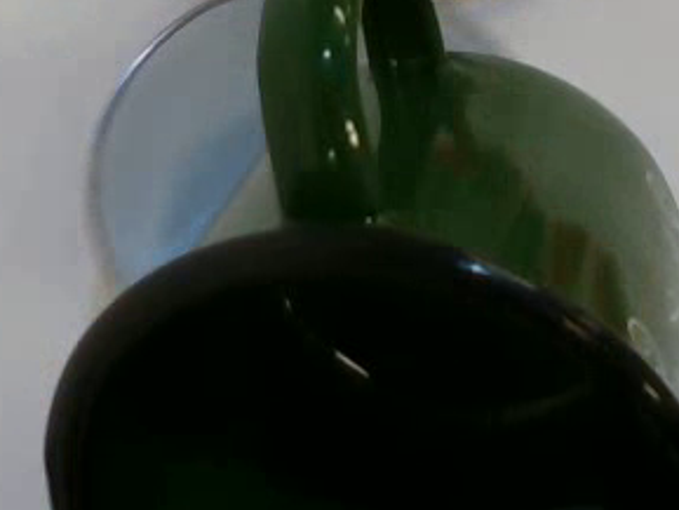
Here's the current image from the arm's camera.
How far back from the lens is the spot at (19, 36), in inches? About 18.2 in
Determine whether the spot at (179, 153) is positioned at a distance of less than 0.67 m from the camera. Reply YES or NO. YES
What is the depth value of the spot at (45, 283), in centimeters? About 43.4 cm
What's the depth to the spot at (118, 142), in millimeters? About 342 mm
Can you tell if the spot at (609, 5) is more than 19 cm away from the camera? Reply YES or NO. YES
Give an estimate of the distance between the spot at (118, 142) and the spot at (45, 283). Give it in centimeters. About 10.5 cm
